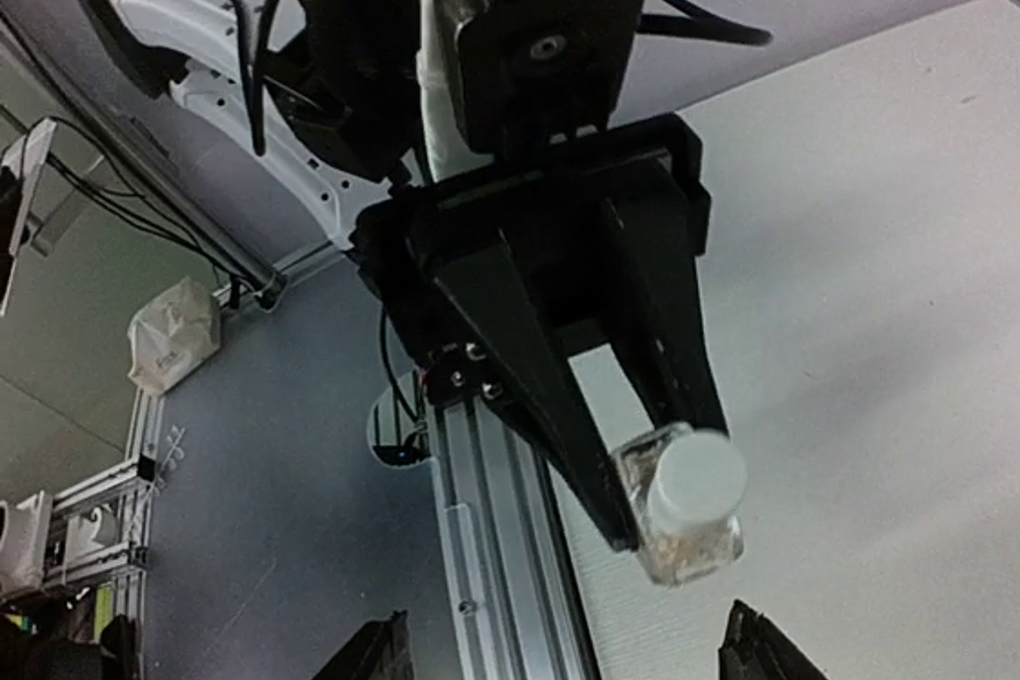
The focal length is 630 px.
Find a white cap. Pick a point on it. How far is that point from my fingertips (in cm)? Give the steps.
Where the fingertips would meet: at (582, 642), depth ≈ 9.4 cm
White cap: at (700, 477), depth ≈ 12.0 cm
Forward = object depth - fingertip depth = 12.0 - 9.4 = 2.6 cm
Right of the fingertips ≈ 2.4 cm
Down from the fingertips ≈ -2.2 cm
Distance = √(forward² + right² + down²) = √(2.6² + 2.4² + (-2.2)²) = 4.2 cm
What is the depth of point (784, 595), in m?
0.368
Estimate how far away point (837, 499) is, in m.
0.388
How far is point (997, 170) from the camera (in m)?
0.466
